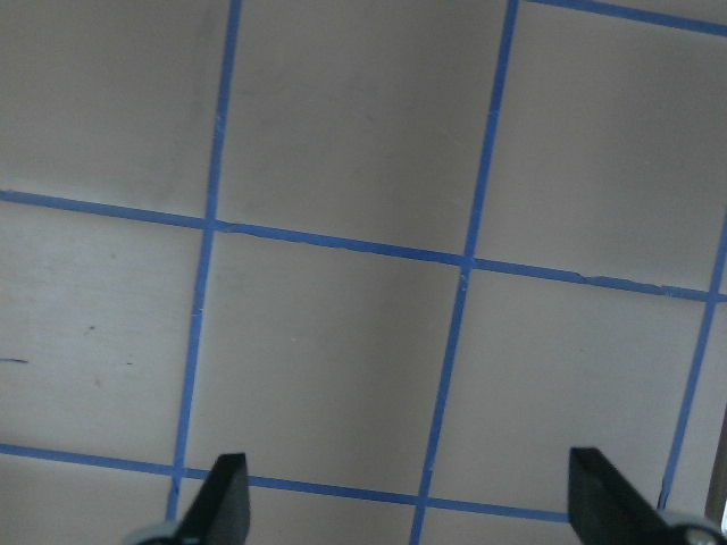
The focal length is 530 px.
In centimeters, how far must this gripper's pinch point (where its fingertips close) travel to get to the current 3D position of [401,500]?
39.0

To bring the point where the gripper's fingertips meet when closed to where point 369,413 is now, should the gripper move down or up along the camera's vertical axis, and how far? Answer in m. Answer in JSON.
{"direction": "down", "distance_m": 0.077}

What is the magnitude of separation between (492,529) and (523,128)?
0.39 meters

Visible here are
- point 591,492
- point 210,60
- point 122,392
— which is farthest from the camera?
point 122,392

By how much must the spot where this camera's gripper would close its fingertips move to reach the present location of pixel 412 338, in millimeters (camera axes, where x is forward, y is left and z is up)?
(334, -32, -4)

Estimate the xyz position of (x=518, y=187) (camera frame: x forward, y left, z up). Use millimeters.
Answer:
(479, -138, 77)

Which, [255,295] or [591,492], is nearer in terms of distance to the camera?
[591,492]

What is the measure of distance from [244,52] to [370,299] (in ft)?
0.80

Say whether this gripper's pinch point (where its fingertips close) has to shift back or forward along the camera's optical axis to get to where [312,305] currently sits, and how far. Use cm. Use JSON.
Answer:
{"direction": "forward", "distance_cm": 32.7}

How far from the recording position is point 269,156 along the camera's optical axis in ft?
1.54

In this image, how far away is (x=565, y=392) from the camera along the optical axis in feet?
1.66

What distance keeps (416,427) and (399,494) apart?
0.07 m

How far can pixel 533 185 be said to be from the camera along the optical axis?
479 mm

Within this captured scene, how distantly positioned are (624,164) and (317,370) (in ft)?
1.11

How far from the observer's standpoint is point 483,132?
472 millimetres

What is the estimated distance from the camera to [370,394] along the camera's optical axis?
0.50 metres

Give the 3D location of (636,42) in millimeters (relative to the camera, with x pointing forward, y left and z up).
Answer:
(466, -240, 204)

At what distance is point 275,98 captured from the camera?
463 mm

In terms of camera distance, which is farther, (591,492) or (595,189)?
(595,189)

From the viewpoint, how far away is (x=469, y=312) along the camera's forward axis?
0.49 m

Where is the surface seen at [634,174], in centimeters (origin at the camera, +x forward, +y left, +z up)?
(48.1, -24.5, 9.0)

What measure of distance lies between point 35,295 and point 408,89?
38.4cm

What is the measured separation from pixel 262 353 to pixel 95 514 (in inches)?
8.98

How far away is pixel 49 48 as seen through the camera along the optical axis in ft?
1.48

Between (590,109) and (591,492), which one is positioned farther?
(590,109)

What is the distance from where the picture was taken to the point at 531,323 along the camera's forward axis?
1.626ft

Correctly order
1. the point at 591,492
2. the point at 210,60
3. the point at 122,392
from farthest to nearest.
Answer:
the point at 122,392, the point at 210,60, the point at 591,492
